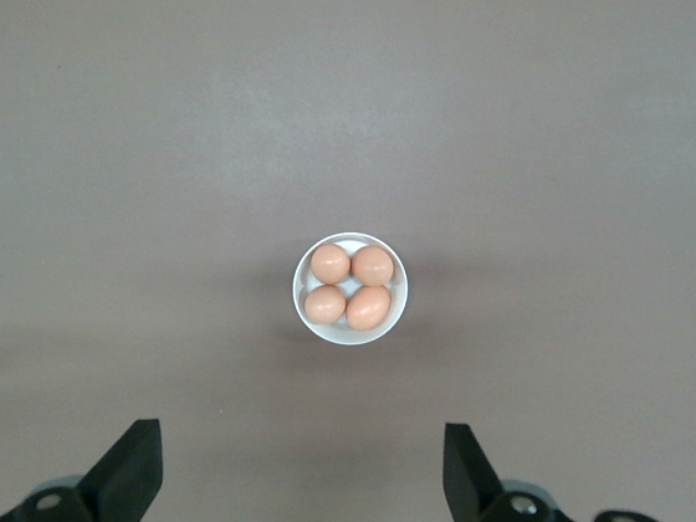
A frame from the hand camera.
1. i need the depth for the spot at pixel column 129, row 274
537 mm, roughly.
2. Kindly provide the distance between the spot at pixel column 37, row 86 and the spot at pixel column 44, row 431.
I'd say 396 mm.
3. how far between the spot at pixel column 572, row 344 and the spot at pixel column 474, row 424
I get 151 mm.
